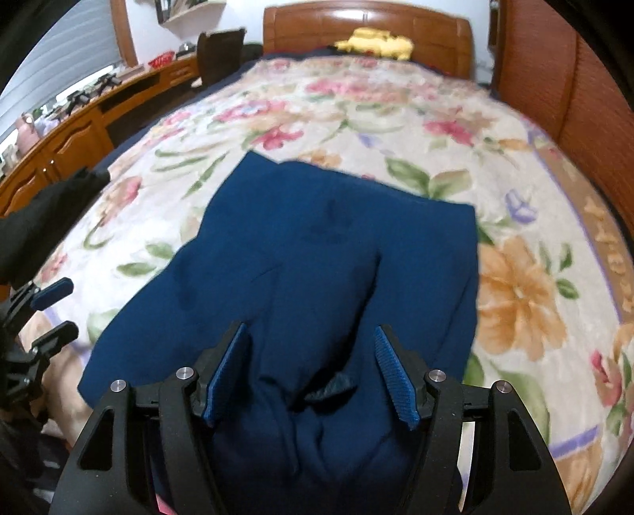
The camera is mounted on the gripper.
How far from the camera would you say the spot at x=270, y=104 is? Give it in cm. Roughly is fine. The distance between the lens and the spot at x=270, y=104 is 58 centimeters.
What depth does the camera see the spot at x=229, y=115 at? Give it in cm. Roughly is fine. The distance between the lens and the spot at x=229, y=115 is 56 centimeters.
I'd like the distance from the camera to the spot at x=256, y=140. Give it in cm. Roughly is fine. The z-distance from the camera to the spot at x=256, y=140 is 43 centimeters.
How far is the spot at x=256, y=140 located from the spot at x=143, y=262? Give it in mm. The vector from the spot at x=256, y=140 to the spot at x=143, y=262 has a length of 313 millimeters.
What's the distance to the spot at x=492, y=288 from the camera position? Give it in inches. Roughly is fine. The camera is separated from the spot at x=492, y=288 by 8 inches.
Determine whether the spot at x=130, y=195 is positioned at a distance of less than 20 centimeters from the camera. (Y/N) N
